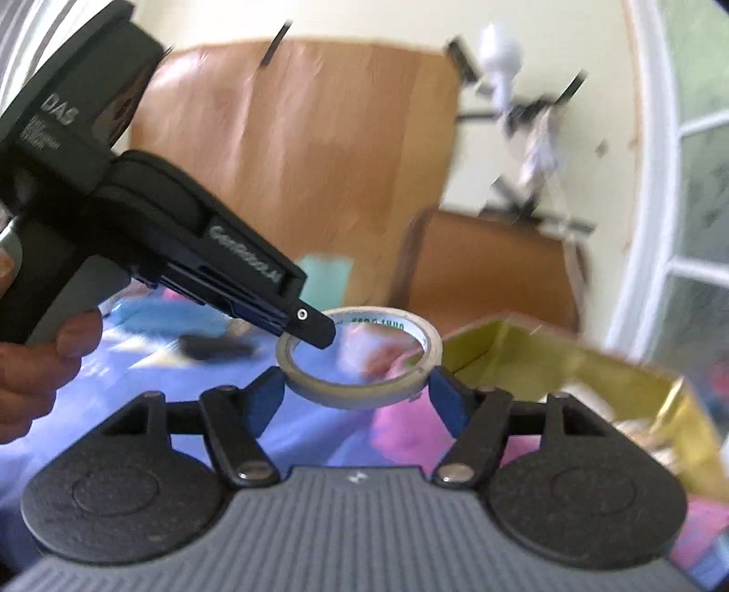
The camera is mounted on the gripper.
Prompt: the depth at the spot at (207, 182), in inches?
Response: Roughly 26.1 inches from the viewpoint.

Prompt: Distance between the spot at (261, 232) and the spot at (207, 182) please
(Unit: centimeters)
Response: My estimate is 17.8 centimeters.

